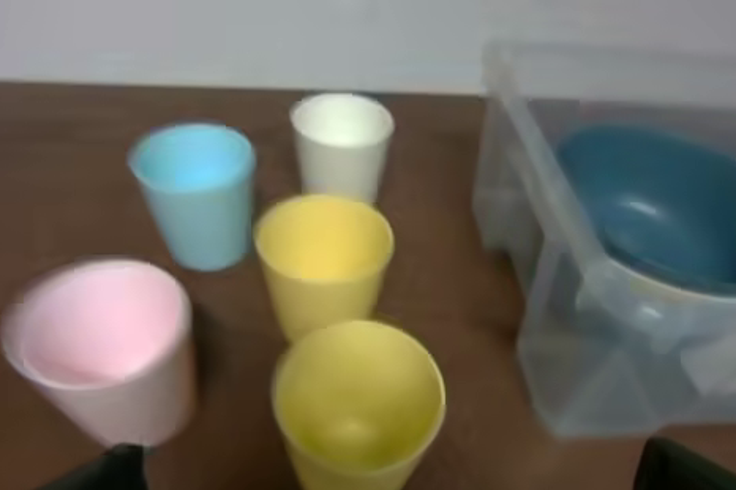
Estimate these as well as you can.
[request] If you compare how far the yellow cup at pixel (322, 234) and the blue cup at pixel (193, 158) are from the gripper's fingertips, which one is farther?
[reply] The blue cup.
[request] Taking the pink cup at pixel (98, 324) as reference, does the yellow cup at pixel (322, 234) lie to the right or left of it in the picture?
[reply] Right.
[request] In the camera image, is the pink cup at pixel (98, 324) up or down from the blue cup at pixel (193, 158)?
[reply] Down.
